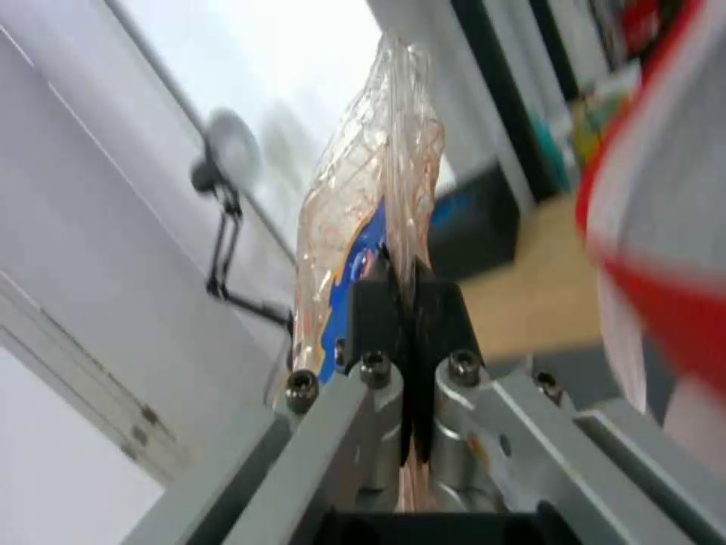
The spot at pixel column 225, row 344 is more remote from the camera than the spot at pixel column 461, row 397 by 120.9 cm.
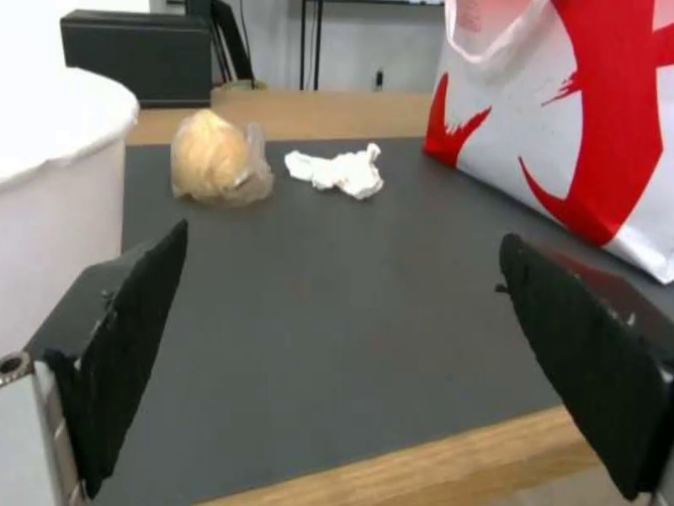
The spot at pixel column 395, row 130 is more remote from the camera than the spot at pixel column 21, row 316 by 45.0 cm.
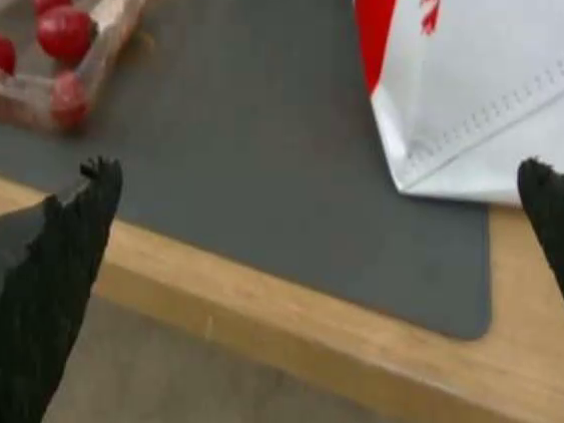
The spot at pixel column 231, row 417 is more remote from the camera than the spot at pixel column 462, row 394 by 86.1 cm.
